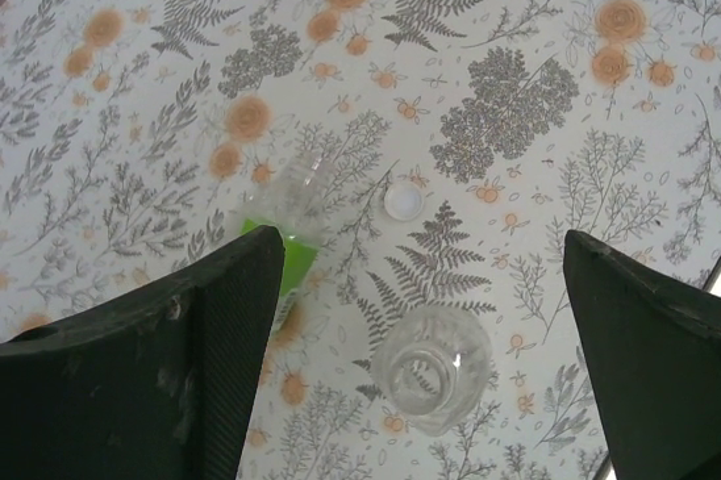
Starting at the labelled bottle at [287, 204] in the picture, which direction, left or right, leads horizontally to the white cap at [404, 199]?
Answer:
Right.
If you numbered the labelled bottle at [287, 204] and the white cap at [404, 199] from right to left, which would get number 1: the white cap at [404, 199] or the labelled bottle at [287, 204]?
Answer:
The white cap.
